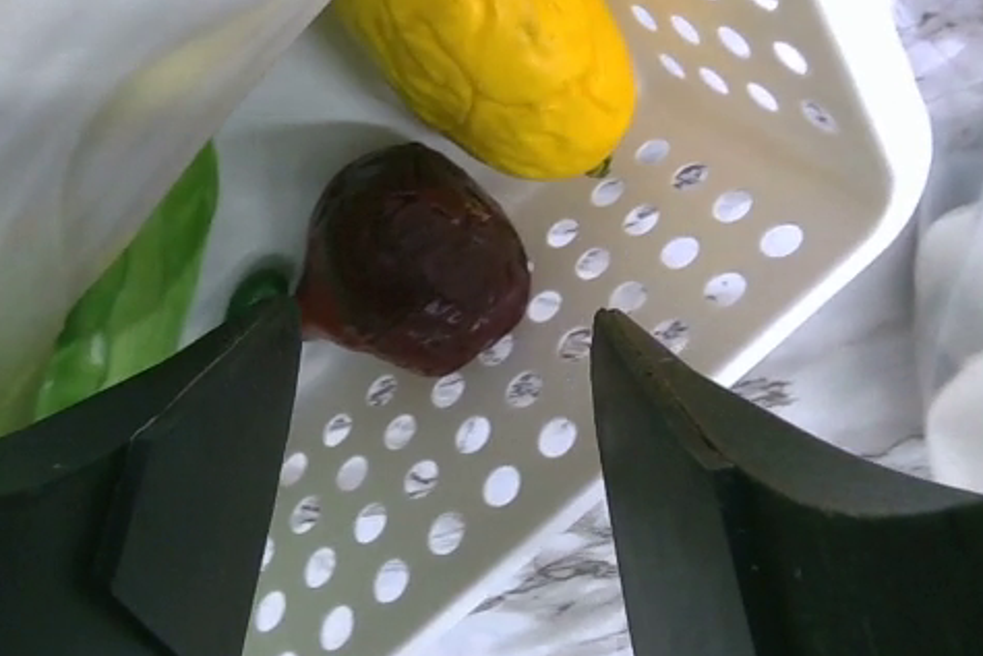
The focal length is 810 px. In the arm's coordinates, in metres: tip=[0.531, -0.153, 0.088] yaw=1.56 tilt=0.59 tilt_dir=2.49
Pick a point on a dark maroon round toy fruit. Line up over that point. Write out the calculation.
Dark maroon round toy fruit: at (412, 261)
Spot straight below the gripper: (402, 275)
Offset right in the picture ≈ 0.002 m
Offset up in the picture ≈ 0.003 m
Picture right, in the arm's axes = (cos(yaw), sin(yaw)) = (cos(1.56), sin(1.56)) = (0.011, 1.000)
Picture up, in the arm's axes = (-sin(yaw), cos(yaw)) = (-1.000, 0.011)
Move = offset right × picture right + offset up × picture up = 0.002 × (0.011, 1.000) + 0.003 × (-1.000, 0.011) = (-0.003, 0.002) m
New position = tip + move = (0.531, -0.153) + (-0.003, 0.002) = (0.528, -0.151) m
Length of the move = √((-0.003)² + 0.002²) = 0.004 m
Lined up to begin with (within 0.02 m)? 0.004 < 0.02, so yes
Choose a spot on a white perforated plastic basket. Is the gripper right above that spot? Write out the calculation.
White perforated plastic basket: at (781, 205)
Spot straight below the gripper: (402, 275)
Offset right in the picture ≈ 0.073 m
Offset up in the picture ≈ 0.015 m
Picture right, in the arm's axes = (cos(yaw), sin(yaw)) = (cos(1.56), sin(1.56)) = (0.011, 1.000)
Picture up, in the arm's axes = (-sin(yaw), cos(yaw)) = (-1.000, 0.011)
Move = offset right × picture right + offset up × picture up = 0.073 × (0.011, 1.000) + 0.015 × (-1.000, 0.011) = (-0.014, 0.073) m
New position = tip + move = (0.531, -0.153) + (-0.014, 0.073) = (0.517, -0.080) m
Length of the move = √((-0.014)² + 0.073²) = 0.074 m
Lined up (within 0.02 m)? 0.074 ≥ 0.02, so no
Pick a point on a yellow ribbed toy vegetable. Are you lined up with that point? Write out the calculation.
Yellow ribbed toy vegetable: at (479, 30)
Spot straight below the gripper: (402, 275)
Offset right in the picture ≈ 0.013 m
Offset up in the picture ≈ 0.051 m
Picture right, in the arm's axes = (cos(yaw), sin(yaw)) = (cos(1.56), sin(1.56)) = (0.011, 1.000)
Picture up, in the arm's axes = (-sin(yaw), cos(yaw)) = (-1.000, 0.011)
Move = offset right × picture right + offset up × picture up = 0.013 × (0.011, 1.000) + 0.051 × (-1.000, 0.011) = (-0.051, 0.014) m
New position = tip + move = (0.531, -0.153) + (-0.051, 0.014) = (0.480, -0.139) m
Length of the move = √((-0.051)² + 0.014²) = 0.053 m
Lined up (within 0.02 m)? 0.053 ≥ 0.02, so no
